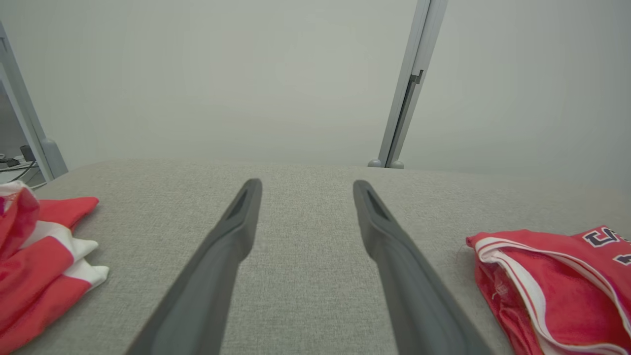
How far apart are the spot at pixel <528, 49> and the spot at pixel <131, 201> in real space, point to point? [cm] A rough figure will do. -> 89 cm
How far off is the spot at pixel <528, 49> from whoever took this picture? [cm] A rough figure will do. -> 59 cm
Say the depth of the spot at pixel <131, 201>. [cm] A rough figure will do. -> 29 cm
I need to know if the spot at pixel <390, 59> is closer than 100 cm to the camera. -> yes
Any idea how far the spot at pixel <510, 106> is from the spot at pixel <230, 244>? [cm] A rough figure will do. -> 85 cm
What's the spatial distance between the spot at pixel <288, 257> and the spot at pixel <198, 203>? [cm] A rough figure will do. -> 14 cm
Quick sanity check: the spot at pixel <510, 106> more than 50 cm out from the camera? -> yes
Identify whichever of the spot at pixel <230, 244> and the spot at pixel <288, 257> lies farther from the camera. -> the spot at pixel <288, 257>
